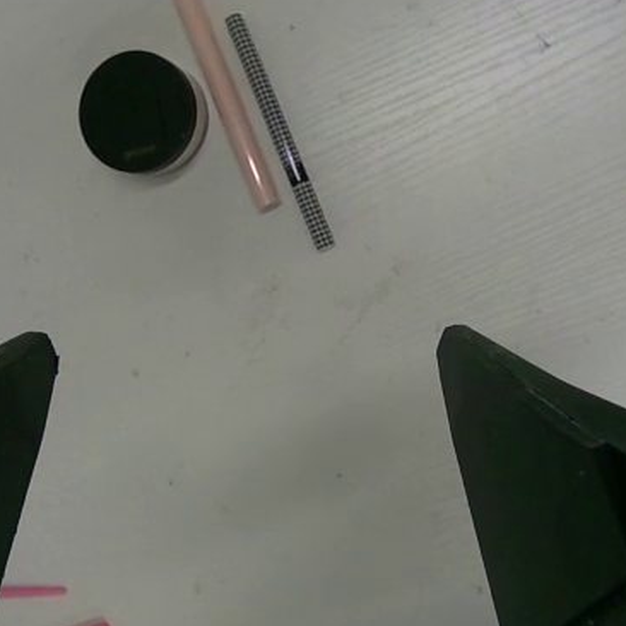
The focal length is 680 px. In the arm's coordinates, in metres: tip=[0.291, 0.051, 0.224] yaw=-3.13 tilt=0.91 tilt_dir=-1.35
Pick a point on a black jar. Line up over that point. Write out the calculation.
Black jar: pixel (141, 112)
Spot straight below the gripper: (363, 295)
Offset right in the image ≈ -0.105 m
Offset up in the image ≈ 0.092 m
Image right, in the arm's axes = (cos(yaw), sin(yaw)) = (cos(-3.13), sin(-3.13)) = (-1.000, -0.012)
Image up, in the arm's axes = (-sin(yaw), cos(yaw)) = (0.012, -1.000)
Move = offset right × image right + offset up × image up = -0.105 × (-1.000, -0.012) + 0.092 × (0.012, -1.000) = (0.106, -0.091) m
New position = tip + move = (0.291, 0.051) + (0.106, -0.091) = (0.397, -0.040) m
Distance to move = √(0.106² + (-0.091)²) = 0.140 m
Lined up before the move (within 0.02 m)? 0.140 ≥ 0.02, so no
